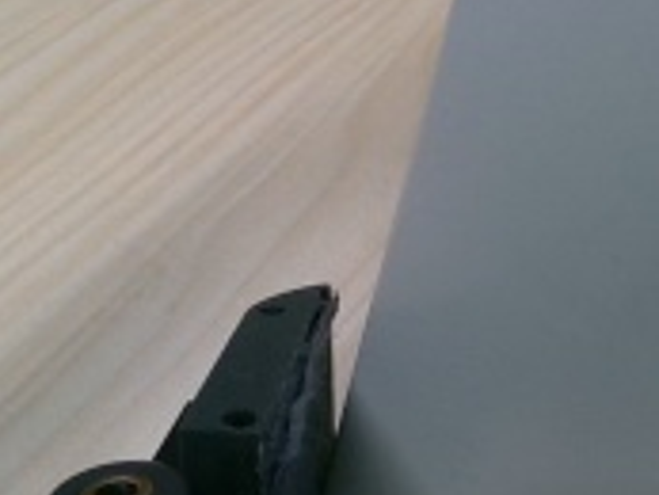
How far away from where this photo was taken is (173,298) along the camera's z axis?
8.04 inches

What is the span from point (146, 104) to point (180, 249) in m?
0.062

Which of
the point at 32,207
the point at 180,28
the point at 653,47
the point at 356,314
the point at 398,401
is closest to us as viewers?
the point at 653,47

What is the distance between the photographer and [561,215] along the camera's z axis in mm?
64

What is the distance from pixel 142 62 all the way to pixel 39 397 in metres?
0.124

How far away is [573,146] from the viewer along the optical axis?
6.2cm

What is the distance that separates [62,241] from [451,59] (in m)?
0.171

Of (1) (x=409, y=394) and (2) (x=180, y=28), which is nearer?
(1) (x=409, y=394)

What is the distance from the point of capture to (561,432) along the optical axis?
0.070m

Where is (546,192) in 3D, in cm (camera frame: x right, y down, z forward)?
(1.7, -0.4, 6.4)

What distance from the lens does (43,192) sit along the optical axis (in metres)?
0.231

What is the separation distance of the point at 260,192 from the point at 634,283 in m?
0.172

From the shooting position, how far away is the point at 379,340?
77 mm

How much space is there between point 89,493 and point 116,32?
236mm

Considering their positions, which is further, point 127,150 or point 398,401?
point 127,150

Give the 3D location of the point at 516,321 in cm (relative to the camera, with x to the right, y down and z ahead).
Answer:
(1.6, 0.6, 6.9)

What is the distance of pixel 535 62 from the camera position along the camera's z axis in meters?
0.062

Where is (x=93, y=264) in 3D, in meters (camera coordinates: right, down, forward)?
(-0.057, 0.005, 0.212)

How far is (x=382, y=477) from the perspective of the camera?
0.269ft

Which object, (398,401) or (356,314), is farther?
(356,314)

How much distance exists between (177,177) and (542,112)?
7.14 inches

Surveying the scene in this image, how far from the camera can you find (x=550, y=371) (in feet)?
0.224

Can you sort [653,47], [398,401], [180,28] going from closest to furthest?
1. [653,47]
2. [398,401]
3. [180,28]
